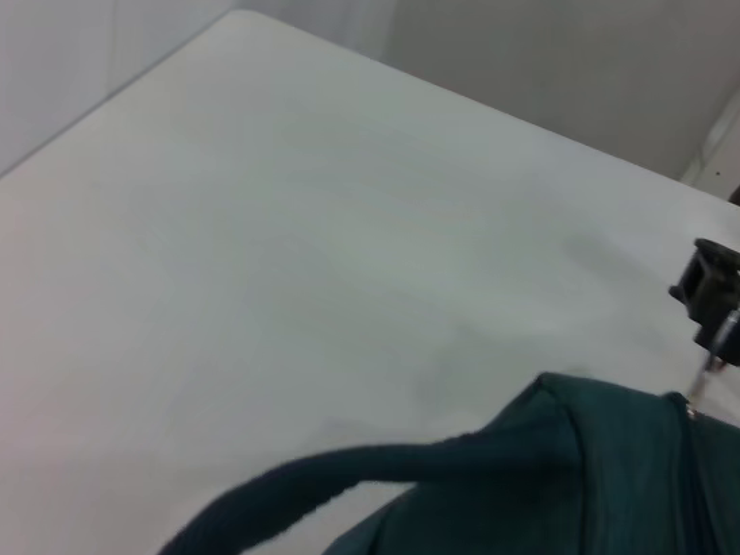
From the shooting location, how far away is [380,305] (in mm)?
532

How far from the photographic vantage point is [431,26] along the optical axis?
162.4 centimetres

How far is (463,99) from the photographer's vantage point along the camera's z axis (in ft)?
2.566

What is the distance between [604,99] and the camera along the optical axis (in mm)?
1629

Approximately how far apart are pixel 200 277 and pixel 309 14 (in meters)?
0.622

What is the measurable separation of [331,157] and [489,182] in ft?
0.452

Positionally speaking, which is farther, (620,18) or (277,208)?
(620,18)

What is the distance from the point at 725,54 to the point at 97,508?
58.44 inches

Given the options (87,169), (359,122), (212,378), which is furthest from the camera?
(359,122)

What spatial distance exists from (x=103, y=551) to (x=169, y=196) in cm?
25.8

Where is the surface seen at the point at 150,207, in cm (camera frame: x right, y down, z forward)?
(-14.4, -4.6, 53.6)

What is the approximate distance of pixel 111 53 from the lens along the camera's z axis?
57.2 centimetres

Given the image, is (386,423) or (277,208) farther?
(277,208)

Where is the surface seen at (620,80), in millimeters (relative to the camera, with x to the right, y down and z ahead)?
(480, -380, 1598)

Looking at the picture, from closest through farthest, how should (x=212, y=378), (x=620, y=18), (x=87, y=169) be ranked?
(x=212, y=378) < (x=87, y=169) < (x=620, y=18)

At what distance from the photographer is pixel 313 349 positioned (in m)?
0.487

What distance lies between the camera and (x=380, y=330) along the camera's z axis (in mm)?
516

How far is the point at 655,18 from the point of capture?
1.513 metres

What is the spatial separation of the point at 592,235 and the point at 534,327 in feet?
0.481

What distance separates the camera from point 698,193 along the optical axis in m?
0.781

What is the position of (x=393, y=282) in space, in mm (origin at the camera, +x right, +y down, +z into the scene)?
(16, 4, 554)

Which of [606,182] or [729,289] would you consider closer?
[729,289]

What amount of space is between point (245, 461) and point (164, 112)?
311mm
